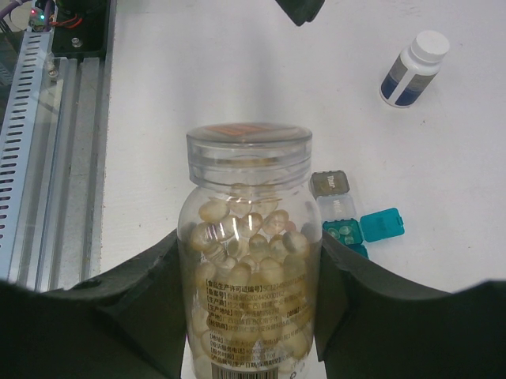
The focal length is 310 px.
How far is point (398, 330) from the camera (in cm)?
5.3
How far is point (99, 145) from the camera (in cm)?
36.9
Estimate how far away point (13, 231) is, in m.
0.32
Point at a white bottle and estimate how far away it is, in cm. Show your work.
Location: (419, 62)
Endpoints: (399, 56), (430, 81)
Apparent size = sqrt((430 - 399)^2 + (81 - 56)^2) = 40 px
Real size ≈ 4.9 cm
Distance = focal length * real size / apparent size = 310 * 4.9 / 40 = 38.0 cm
